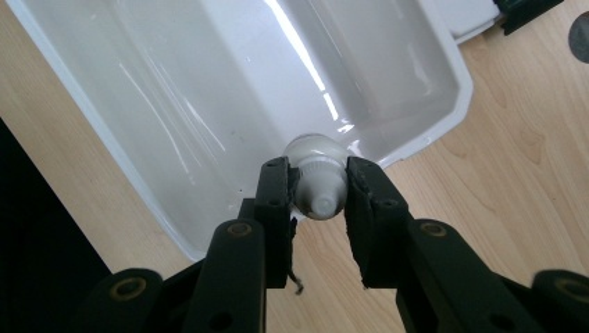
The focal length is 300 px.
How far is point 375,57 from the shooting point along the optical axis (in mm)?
270

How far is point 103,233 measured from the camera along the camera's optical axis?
0.926 feet

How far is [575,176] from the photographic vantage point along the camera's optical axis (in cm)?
30.0

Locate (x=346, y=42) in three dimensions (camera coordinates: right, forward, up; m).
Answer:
(0.048, 0.273, 0.112)

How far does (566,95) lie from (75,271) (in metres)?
0.58

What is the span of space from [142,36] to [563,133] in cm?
40.8

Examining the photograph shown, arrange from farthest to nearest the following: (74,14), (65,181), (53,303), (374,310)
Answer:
(53,303)
(374,310)
(65,181)
(74,14)

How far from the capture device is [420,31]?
0.17 metres

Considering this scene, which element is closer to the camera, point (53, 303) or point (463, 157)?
point (463, 157)

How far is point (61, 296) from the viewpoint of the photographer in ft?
1.23

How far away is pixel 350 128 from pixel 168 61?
0.17 meters

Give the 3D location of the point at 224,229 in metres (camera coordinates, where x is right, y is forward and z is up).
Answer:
(-0.017, 0.072, -0.015)

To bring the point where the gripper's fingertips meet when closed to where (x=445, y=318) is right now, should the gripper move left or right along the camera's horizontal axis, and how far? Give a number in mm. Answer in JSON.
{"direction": "right", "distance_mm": 18}

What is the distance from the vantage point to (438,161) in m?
0.29

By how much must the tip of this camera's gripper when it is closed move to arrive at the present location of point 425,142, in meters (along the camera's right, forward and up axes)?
(0.061, 0.048, 0.019)

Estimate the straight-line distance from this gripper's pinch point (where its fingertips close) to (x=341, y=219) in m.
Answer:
0.19

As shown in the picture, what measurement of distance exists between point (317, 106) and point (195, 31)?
12.7 cm

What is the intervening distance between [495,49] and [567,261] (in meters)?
0.23

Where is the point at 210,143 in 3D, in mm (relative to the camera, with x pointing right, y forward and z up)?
(-76, 277, 21)

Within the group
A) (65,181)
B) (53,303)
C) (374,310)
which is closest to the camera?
(65,181)

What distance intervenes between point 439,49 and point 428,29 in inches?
0.49

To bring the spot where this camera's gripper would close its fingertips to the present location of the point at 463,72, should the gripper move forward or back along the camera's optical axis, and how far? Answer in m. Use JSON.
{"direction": "forward", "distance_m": 0.046}

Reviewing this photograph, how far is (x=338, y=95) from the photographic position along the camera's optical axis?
0.28m

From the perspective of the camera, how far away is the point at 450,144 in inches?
11.42

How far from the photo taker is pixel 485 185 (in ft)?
0.97

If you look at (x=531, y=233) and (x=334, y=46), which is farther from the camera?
(x=531, y=233)
